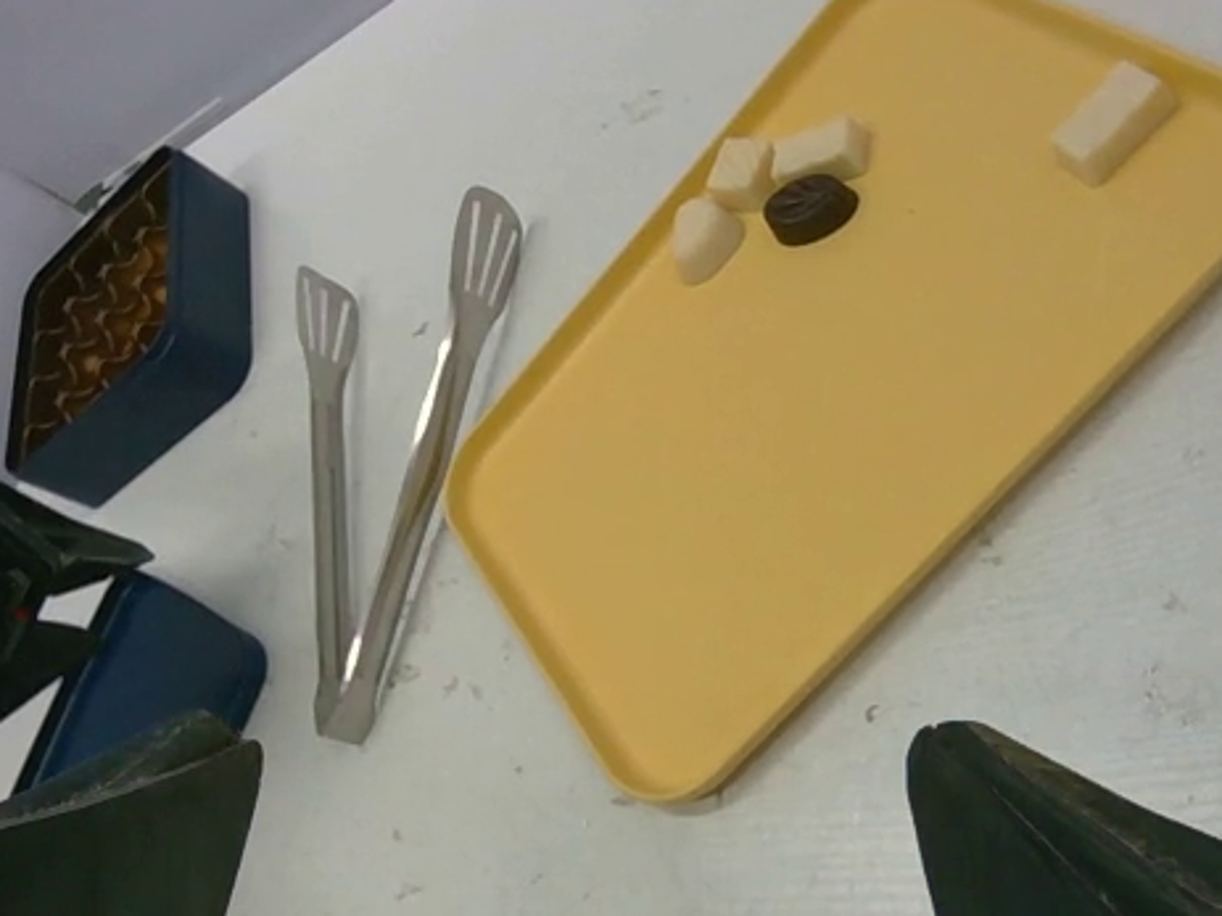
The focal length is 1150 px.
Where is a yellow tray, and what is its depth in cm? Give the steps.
Position in the image: (758, 434)
Edge pixels: (531, 646), (1126, 35)
Size in pixels = √((1126 − 531)² + (646 − 35)²) = 853 px
Physical size ≈ 30.8 cm
Depth = focal length × physical size / size in pixels = 1150 × 30.8 / 853 = 41.5 cm
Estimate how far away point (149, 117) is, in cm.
92.1
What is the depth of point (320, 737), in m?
0.551
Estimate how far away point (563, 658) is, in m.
0.464
